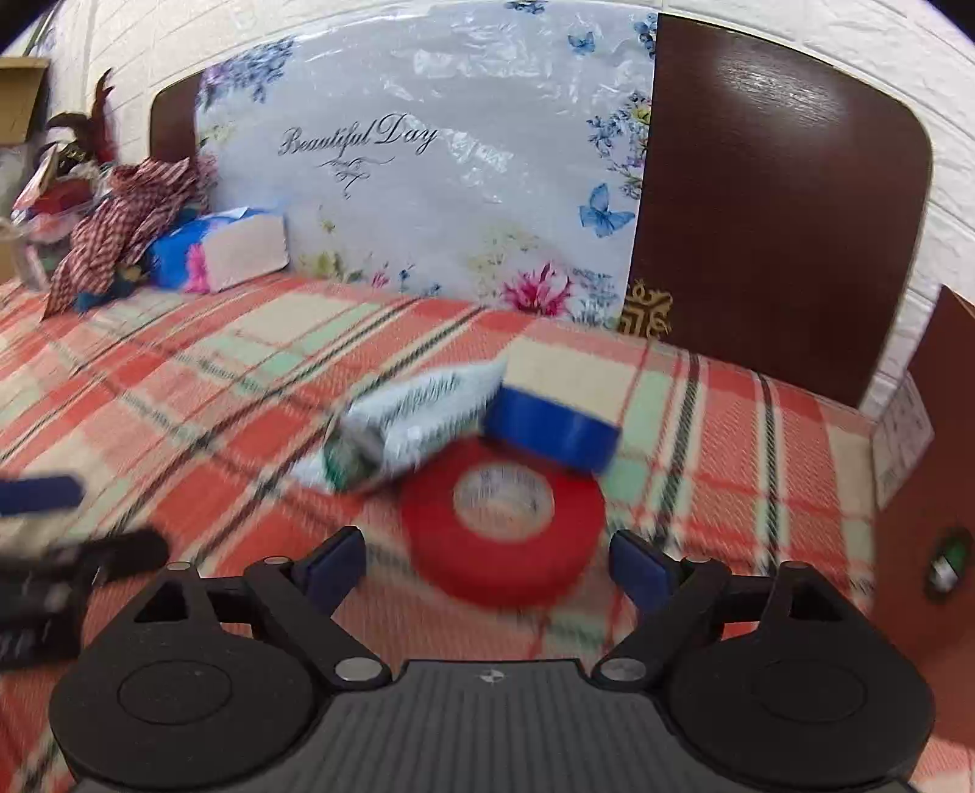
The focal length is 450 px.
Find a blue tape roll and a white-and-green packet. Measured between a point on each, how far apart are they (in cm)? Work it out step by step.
Blue tape roll: pixel (551, 430), depth ≈ 16.0 cm
White-and-green packet: pixel (402, 427), depth ≈ 13.7 cm
Gap across the image ≈ 4.8 cm
Depth gap = 16.0 − 13.7 = 2.3 cm
Total distance = √(gap across the image² + depth gap²) = √(4.8² + 2.3²) = 5.3 cm
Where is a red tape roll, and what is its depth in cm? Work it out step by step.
Location: (502, 537)
Edges: (401, 496), (590, 558)
Apparent span = √((590 − 401)² + (558 − 496)²) = 199 px
Actual span ≈ 6.8 cm
Distance = focal length × actual span / apparent span = 450 × 6.8 / 199 = 15.4 cm
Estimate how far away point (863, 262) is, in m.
0.217
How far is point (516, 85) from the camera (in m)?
0.249
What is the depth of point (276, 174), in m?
0.349
